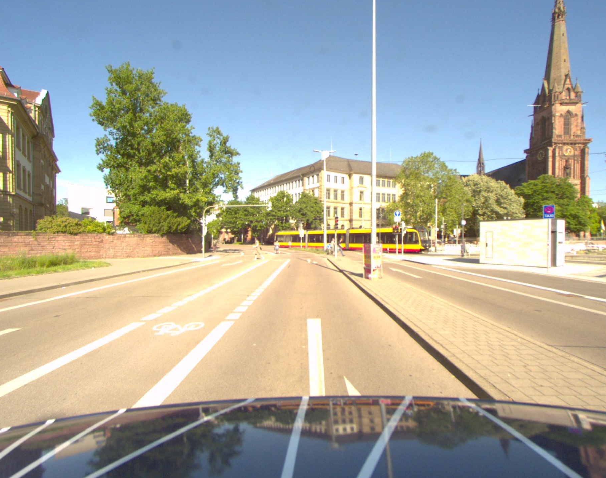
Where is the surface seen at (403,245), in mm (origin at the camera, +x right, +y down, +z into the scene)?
(12891, 786, 38752)

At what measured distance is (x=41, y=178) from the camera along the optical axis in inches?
1612

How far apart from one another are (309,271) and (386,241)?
26.7m

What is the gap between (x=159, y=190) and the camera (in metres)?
37.3

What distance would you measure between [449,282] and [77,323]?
11.8 m

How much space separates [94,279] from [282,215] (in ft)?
211

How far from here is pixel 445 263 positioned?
21.8m

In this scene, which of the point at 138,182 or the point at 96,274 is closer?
the point at 96,274

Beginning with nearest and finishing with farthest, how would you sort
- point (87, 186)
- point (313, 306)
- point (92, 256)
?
point (313, 306)
point (92, 256)
point (87, 186)

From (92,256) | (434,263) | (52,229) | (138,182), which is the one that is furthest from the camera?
(138,182)

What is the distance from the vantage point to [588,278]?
13006 mm

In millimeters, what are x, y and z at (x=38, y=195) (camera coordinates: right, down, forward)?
(-34354, -5670, 40139)

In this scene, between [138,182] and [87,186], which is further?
[87,186]

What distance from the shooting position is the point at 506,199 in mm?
62610

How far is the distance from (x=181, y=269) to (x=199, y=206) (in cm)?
1812

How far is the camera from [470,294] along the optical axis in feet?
30.3

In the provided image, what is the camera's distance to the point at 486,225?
19.6 m

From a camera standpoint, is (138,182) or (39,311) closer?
(39,311)

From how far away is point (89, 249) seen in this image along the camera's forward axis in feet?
82.2

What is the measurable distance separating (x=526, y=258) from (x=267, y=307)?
17.3 m

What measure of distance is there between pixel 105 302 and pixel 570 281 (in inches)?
663

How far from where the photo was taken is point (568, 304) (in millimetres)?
7891

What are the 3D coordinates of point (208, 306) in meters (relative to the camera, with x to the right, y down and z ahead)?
(-2.50, 1.81, 8.10)
